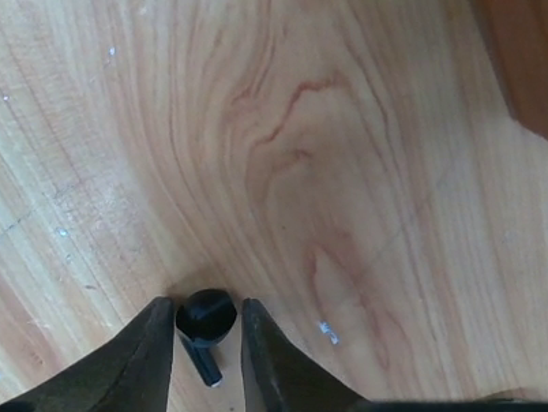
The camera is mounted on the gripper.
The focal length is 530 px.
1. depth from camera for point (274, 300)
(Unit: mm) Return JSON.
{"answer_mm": 150}
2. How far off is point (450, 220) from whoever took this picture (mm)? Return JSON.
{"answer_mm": 144}
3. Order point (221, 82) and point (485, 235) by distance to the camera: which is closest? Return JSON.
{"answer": "point (221, 82)"}
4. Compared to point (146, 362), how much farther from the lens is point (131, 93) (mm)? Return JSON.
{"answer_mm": 26}
